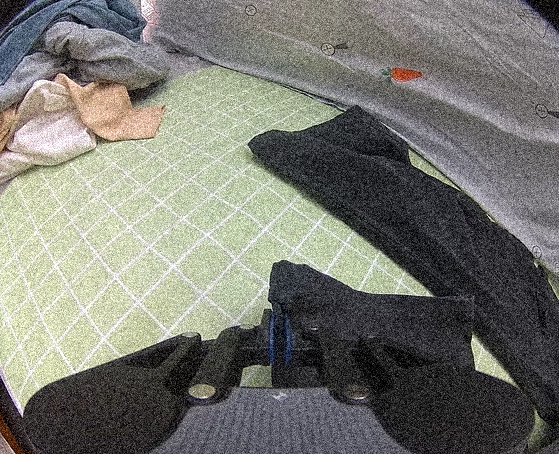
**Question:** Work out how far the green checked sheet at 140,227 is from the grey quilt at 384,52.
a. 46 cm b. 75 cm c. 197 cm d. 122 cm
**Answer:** a. 46 cm

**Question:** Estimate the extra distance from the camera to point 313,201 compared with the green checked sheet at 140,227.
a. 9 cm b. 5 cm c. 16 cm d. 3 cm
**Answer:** b. 5 cm

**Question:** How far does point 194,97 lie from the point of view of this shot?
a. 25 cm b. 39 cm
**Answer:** b. 39 cm

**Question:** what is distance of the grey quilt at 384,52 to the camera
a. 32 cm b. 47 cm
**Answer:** a. 32 cm

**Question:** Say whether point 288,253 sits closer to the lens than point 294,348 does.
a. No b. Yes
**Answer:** a. No

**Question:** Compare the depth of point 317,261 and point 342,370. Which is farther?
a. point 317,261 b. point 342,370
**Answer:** a. point 317,261

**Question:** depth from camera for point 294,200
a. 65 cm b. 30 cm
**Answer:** b. 30 cm

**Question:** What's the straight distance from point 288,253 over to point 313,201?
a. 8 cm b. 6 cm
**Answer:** a. 8 cm

